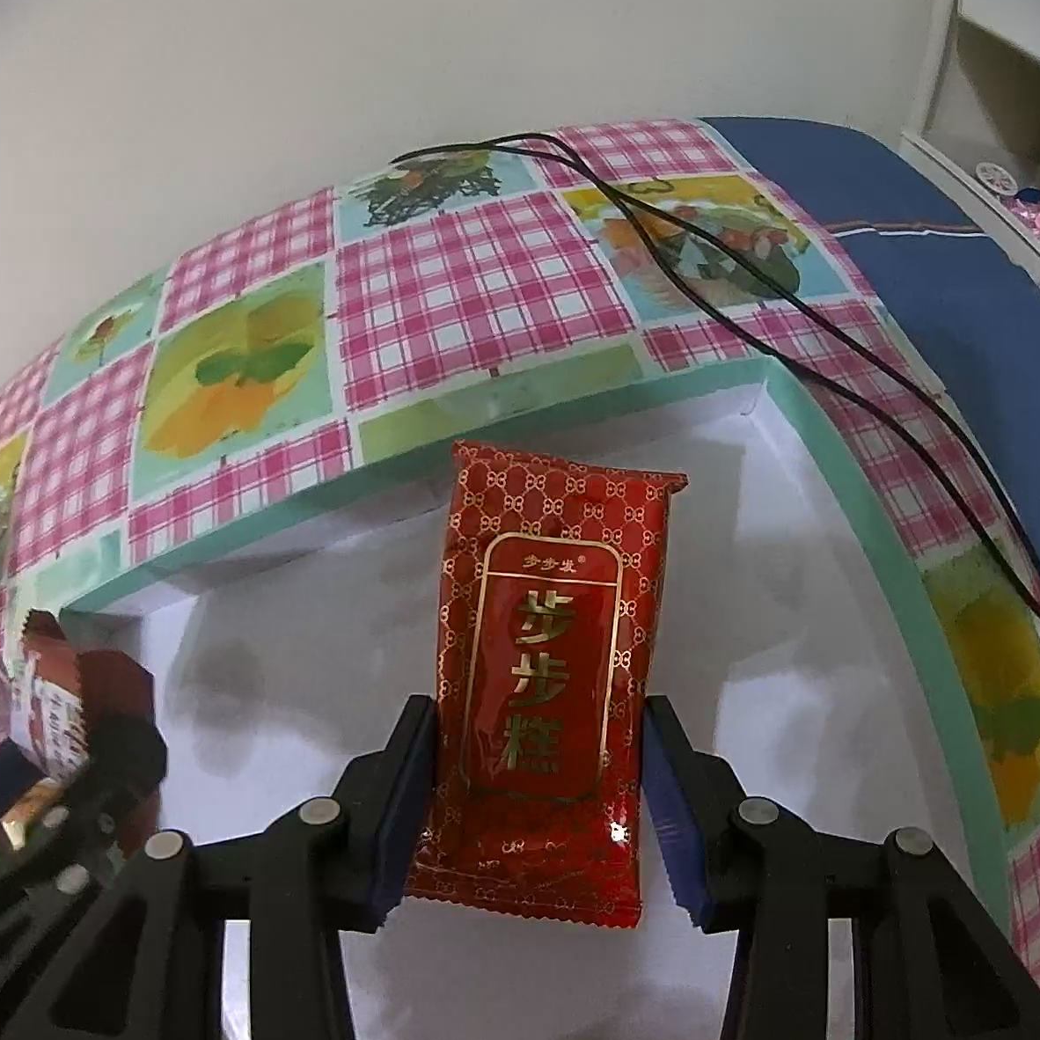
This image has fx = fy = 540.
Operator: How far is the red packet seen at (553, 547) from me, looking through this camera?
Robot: ~12.2 cm.
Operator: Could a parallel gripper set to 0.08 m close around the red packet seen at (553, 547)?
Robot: Yes.
